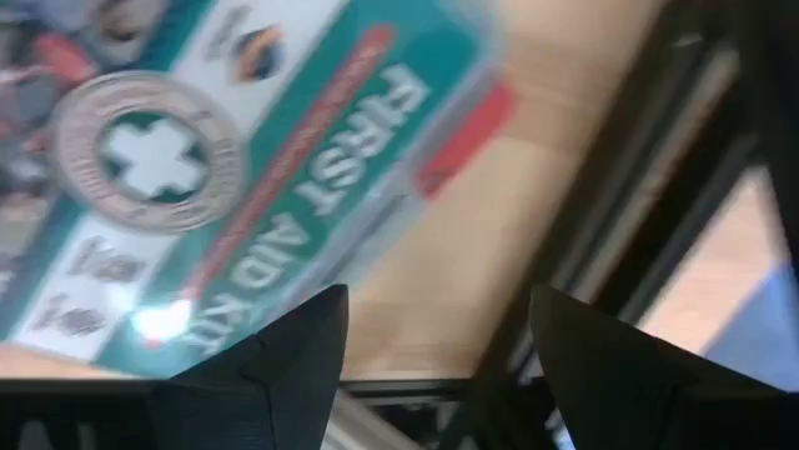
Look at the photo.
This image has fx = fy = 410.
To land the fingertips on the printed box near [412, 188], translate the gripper 6 mm left, 12 mm up and 67 mm forward.
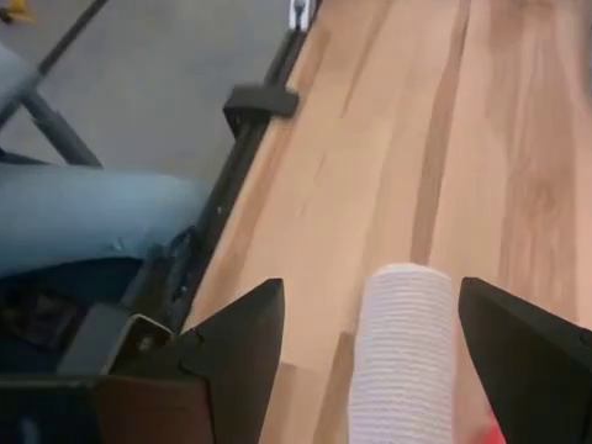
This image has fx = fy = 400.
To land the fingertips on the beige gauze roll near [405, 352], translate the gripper 25 mm right, 77 mm down and 71 mm forward.
